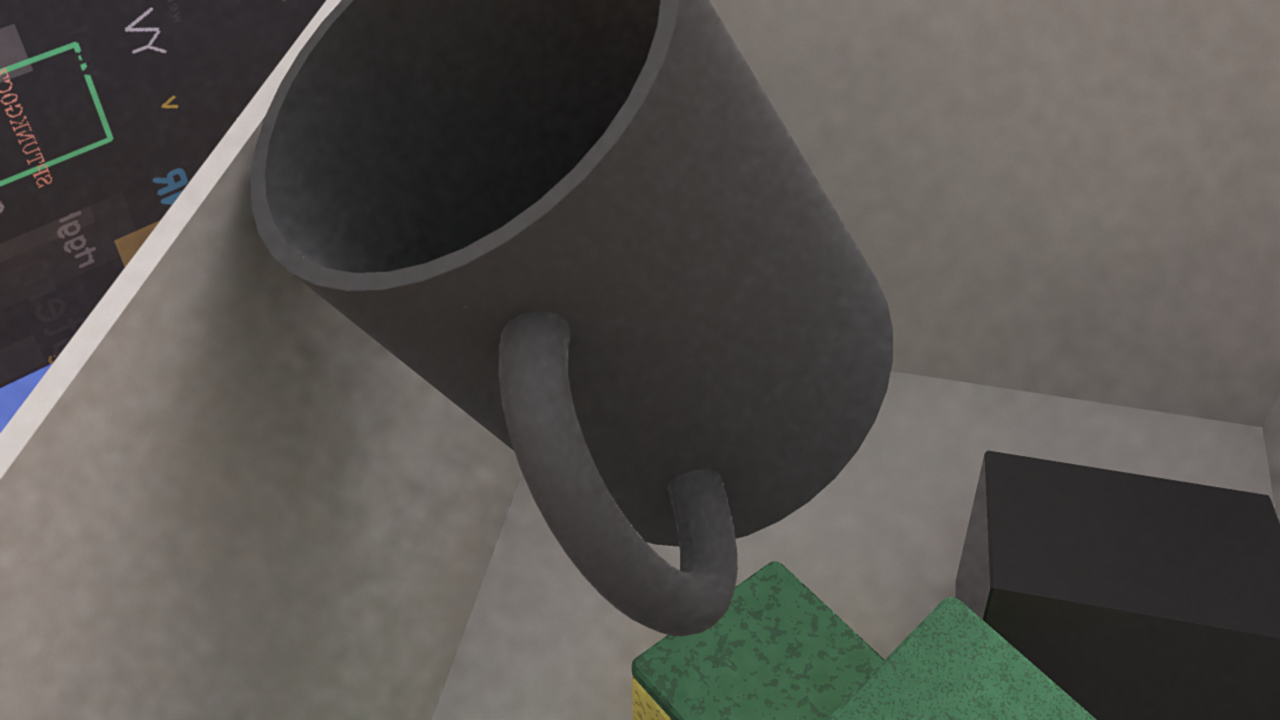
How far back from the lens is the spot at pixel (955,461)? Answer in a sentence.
The scene depth at the spot at pixel (955,461) is 443 mm.
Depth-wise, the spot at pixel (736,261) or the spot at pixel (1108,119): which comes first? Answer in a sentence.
Of the two, the spot at pixel (736,261) and the spot at pixel (1108,119), the one nearest the camera is the spot at pixel (736,261).
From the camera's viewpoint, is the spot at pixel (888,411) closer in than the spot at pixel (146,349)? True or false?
false
